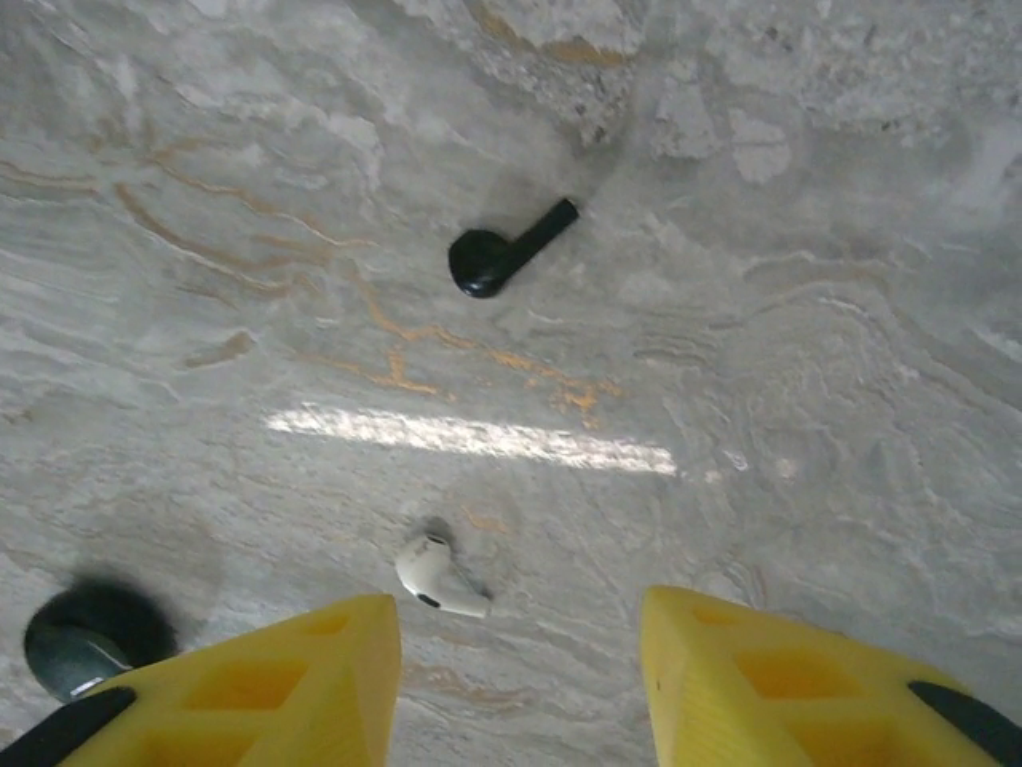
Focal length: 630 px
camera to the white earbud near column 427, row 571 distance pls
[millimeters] 177 millimeters
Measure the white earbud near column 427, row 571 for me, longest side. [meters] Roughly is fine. 0.03 meters
